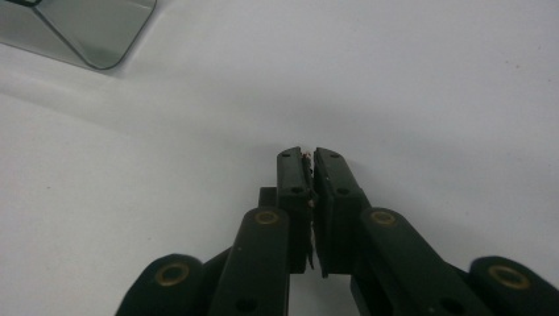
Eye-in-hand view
Q: Which of these is closer to the viewer: pixel (x=528, y=34) or pixel (x=46, y=220)? Answer in a sentence.
A: Of pixel (x=528, y=34) and pixel (x=46, y=220), the camera is closer to pixel (x=46, y=220).
Q: Depth reading at the box near (x=99, y=33)? [m] Answer in a sentence.
A: The depth of the box near (x=99, y=33) is 0.12 meters.
Q: Could you estimate how far pixel (x=344, y=21) is from the camera? [m] Answer in a sentence.
A: Looking through the camera, pixel (x=344, y=21) is about 0.15 meters away.
Q: From where the camera stands, is pixel (x=400, y=156) or pixel (x=243, y=25) closer? Answer in a sentence.
A: Of pixel (x=400, y=156) and pixel (x=243, y=25), the camera is closer to pixel (x=400, y=156).
Q: What distance is there between pixel (x=243, y=25) and the box near (x=99, y=33)? [m] Tell me briefly.
A: Straight-line distance, pixel (x=243, y=25) to the box near (x=99, y=33): 0.07 meters.
Q: Quick check: how far is pixel (x=528, y=34) from pixel (x=173, y=169)? [m] Answer in a sentence.
A: A straight line from pixel (x=528, y=34) to pixel (x=173, y=169) would be 0.19 meters long.
Q: Need depth of pixel (x=415, y=167) from the camera. [m] Answer in a sentence.
A: Looking through the camera, pixel (x=415, y=167) is about 0.12 meters away.
Q: I'd like to know the distance between pixel (x=415, y=167) and pixel (x=344, y=21). [m] Answer in a sentence.
A: The real-world distance between pixel (x=415, y=167) and pixel (x=344, y=21) is approximately 0.08 meters.
